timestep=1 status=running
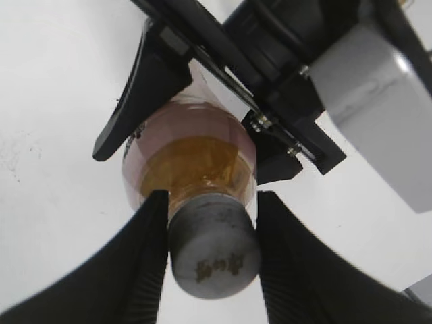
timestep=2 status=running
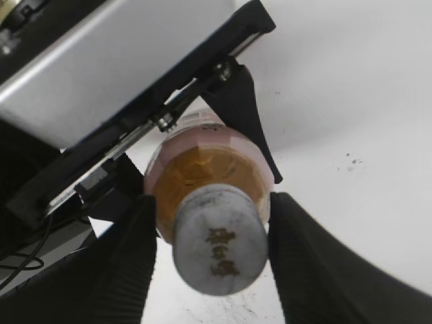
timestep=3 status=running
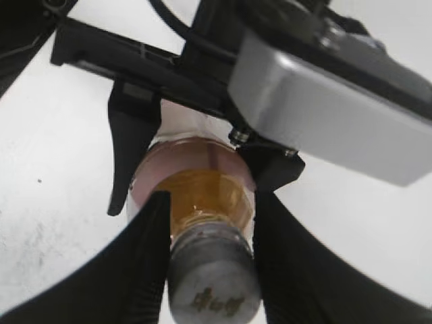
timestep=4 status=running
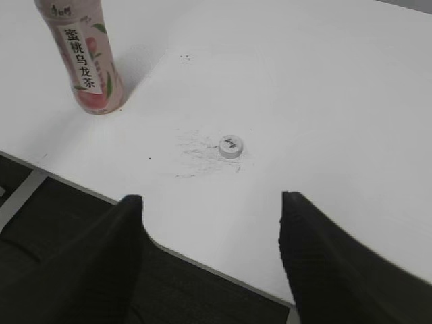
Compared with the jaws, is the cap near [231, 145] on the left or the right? Right.
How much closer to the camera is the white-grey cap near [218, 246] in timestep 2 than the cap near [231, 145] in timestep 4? 31.5 centimeters.
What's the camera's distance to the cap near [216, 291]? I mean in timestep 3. 9.5 centimeters.
